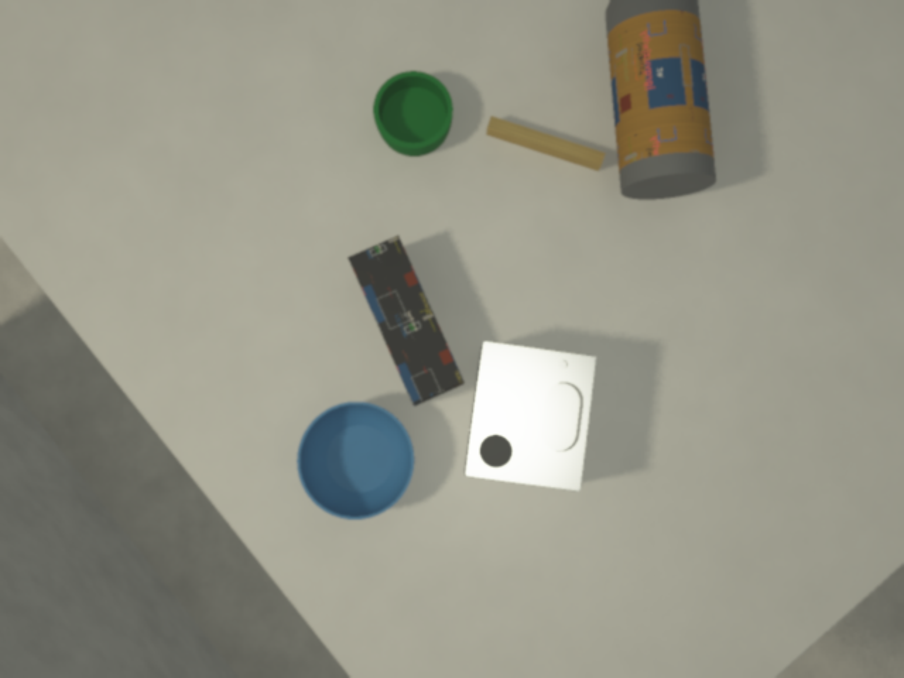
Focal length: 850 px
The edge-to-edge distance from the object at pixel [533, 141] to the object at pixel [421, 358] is 11.0 cm.
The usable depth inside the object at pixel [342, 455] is 3.0 cm.
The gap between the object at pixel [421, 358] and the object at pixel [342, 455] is 1.5 cm.
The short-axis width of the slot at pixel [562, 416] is 2.6 cm.
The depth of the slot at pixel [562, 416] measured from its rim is 1.7 cm.
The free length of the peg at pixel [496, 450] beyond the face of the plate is 0.8 cm.
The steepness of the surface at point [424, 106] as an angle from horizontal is 0°.
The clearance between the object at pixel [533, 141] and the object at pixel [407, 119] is 2.7 cm.
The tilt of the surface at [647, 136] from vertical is 56°.
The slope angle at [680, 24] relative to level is 18°.
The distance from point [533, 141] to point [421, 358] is 18.8 cm.
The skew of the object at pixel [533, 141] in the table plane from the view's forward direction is 72°.
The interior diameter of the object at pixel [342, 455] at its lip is 7.9 cm.
